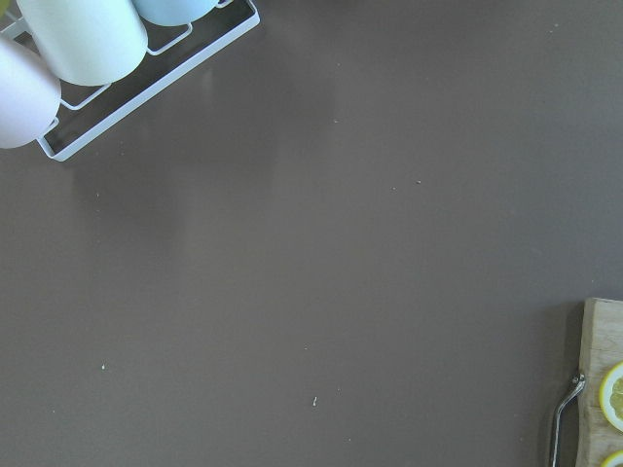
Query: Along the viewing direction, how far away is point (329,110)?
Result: 40.0cm.
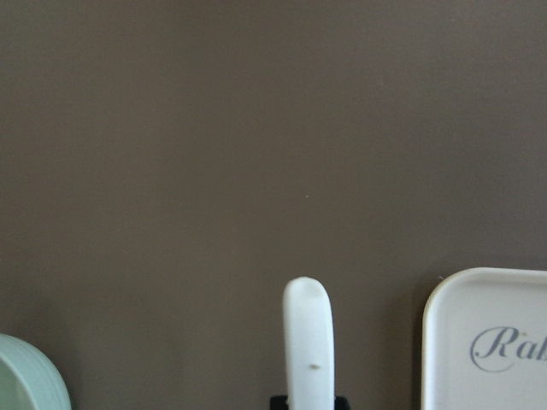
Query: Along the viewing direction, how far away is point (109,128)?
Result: 29.5cm.
